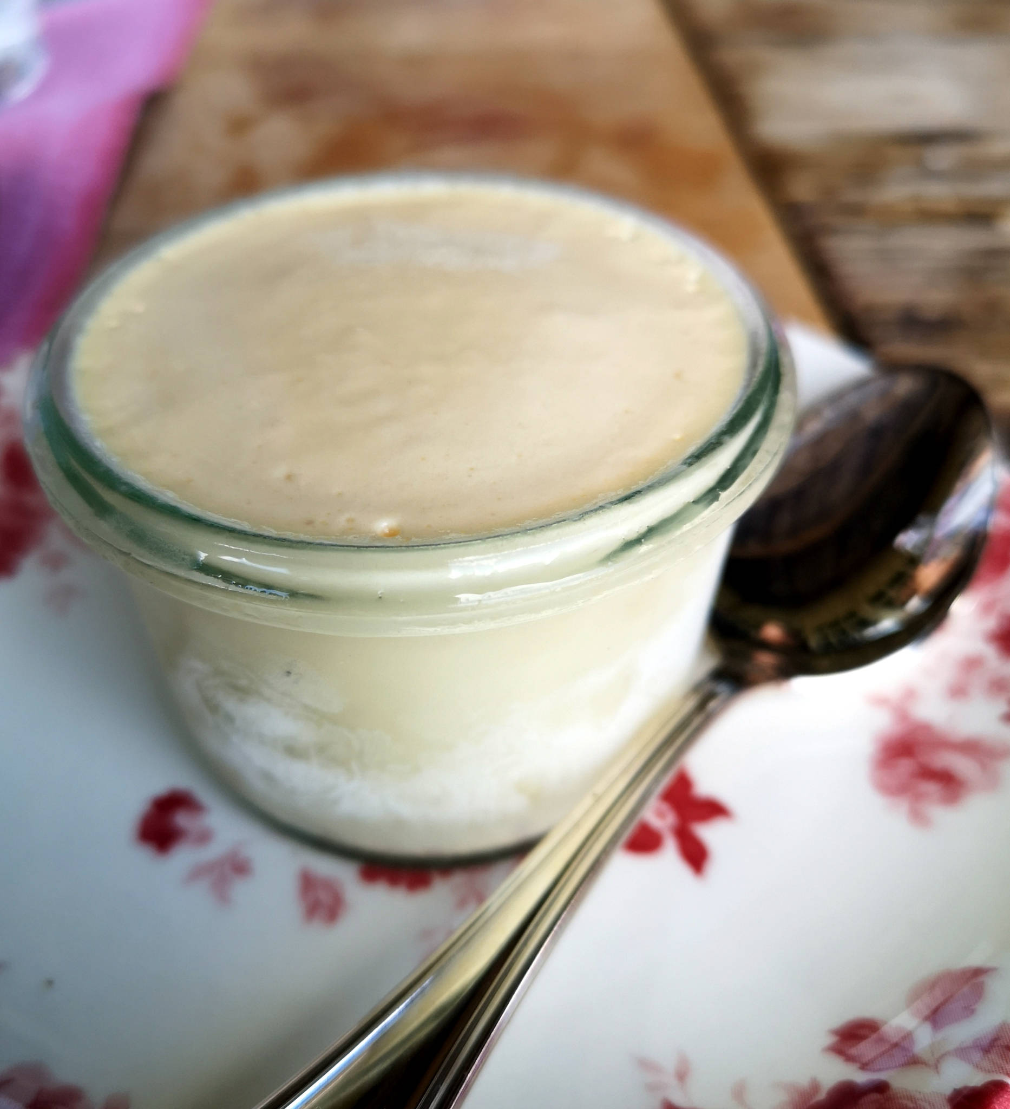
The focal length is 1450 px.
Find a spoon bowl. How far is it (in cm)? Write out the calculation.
Location: (860, 529)
Edges: (743, 682), (967, 385)
Size in the image = √((967 - 743)² + (682 - 385)²) = 372 px
Actual size ≈ 5.6 cm
Distance from the camera = focal length × actual size / size in the image = 1450 × 5.6 / 372 = 21.8 cm
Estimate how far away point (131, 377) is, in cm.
17.1
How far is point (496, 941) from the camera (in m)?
0.16
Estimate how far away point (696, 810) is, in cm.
18.8
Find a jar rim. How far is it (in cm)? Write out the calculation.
Location: (414, 565)
Edges: (42, 481), (785, 437)
Size in the image = √((785 - 42)² + (481 - 437)²) = 744 px
Actual size ≈ 8.0 cm
Distance from the camera = focal length × actual size / size in the image = 1450 × 8.0 / 744 = 15.6 cm
